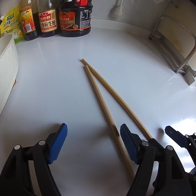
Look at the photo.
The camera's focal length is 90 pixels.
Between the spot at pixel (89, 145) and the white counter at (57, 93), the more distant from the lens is the white counter at (57, 93).
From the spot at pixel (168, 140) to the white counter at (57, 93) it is 22.5 cm.
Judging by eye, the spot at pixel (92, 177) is 9.2 cm from the camera.
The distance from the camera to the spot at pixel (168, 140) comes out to 12.9 cm.
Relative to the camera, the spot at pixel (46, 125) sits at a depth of 11.6 cm.
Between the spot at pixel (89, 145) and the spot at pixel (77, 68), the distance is 13.7 cm.
